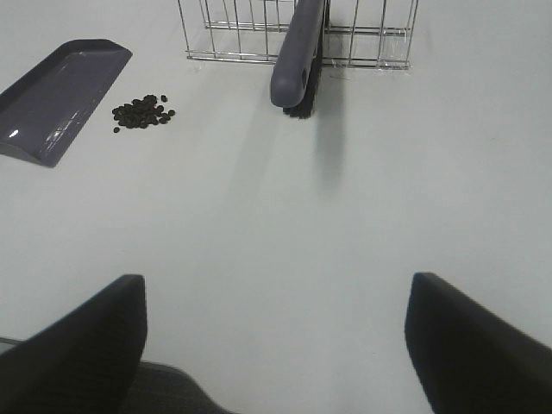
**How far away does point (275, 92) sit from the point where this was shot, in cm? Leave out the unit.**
33.6

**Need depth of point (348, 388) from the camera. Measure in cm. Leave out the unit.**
31.9

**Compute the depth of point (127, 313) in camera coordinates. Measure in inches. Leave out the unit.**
4.1

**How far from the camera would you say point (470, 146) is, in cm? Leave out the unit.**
46.5

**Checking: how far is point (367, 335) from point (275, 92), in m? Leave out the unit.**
0.204

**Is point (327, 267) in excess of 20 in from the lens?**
No.

